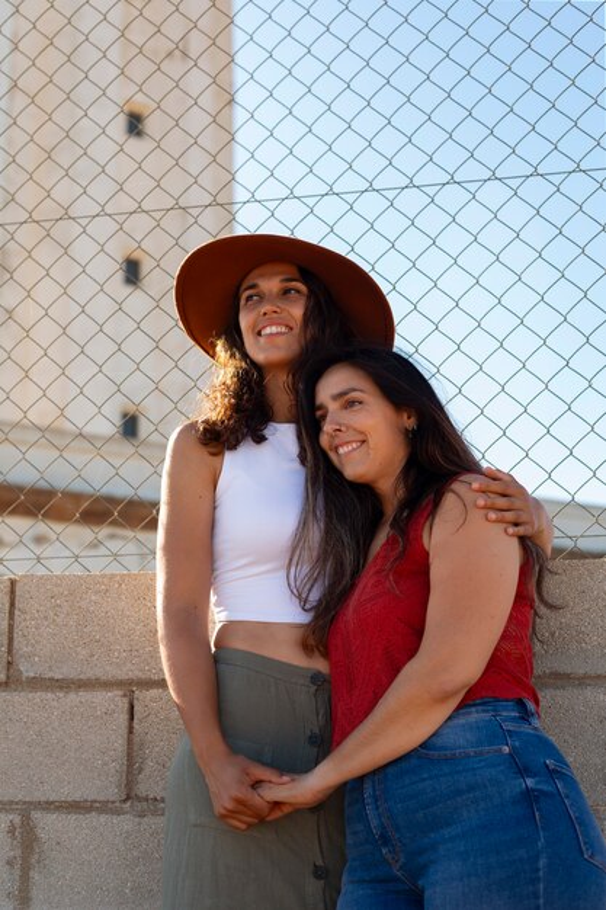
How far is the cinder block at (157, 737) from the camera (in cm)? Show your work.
Opposite edges: (157, 688), (157, 800)
Real size ≈ 30.0 cm
Size in pixels = 800 - 688 = 112 px
Focal length ≈ 1300 px
Distance = focal length × real size / size in pixels = 1300 × 30.0 / 112 = 348.2 cm
